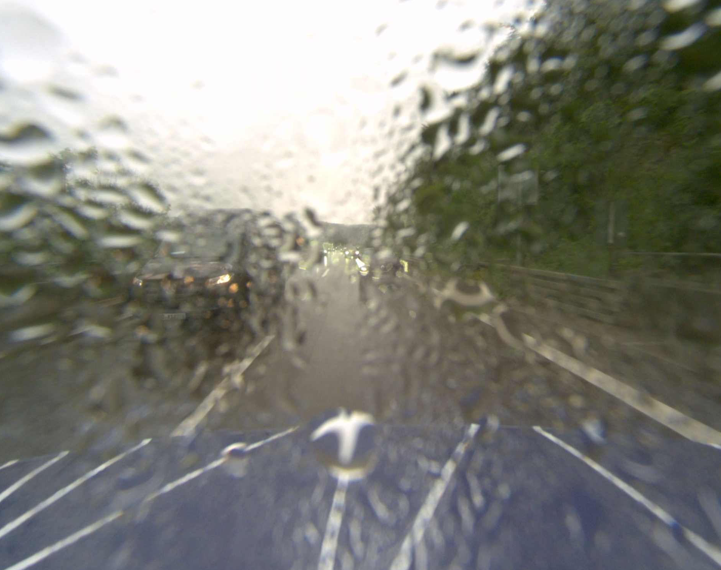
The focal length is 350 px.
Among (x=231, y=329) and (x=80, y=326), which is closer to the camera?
(x=231, y=329)

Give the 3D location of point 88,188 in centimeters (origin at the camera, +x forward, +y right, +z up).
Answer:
(2318, -1862, 660)

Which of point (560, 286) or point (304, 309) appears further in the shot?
point (304, 309)

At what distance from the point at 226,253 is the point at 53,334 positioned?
379 cm

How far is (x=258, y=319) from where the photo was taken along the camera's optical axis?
8.36 metres

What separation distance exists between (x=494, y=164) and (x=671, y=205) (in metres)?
15.7

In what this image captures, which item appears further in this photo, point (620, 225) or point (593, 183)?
point (593, 183)

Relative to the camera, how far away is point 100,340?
22.4ft

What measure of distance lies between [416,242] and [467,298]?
24332 mm

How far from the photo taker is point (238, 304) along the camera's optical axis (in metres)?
7.00

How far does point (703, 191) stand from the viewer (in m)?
8.71

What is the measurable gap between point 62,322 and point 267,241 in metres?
4.82

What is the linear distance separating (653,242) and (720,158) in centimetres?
248

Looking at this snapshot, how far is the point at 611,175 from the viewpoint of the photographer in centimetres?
1190

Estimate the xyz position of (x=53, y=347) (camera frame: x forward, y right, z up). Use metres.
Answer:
(6.40, -5.54, -1.10)

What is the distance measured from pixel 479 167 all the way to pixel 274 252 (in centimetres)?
2217

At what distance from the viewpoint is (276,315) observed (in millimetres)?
8651

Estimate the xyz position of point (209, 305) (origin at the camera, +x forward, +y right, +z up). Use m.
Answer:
(6.35, -2.74, -0.34)

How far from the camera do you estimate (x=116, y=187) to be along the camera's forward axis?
2757 cm

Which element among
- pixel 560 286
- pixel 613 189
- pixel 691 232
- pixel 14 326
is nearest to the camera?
pixel 560 286

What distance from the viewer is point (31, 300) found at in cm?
759

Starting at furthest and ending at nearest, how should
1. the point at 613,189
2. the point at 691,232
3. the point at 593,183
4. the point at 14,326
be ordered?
the point at 593,183 → the point at 613,189 → the point at 691,232 → the point at 14,326

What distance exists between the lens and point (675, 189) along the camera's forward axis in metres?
9.17
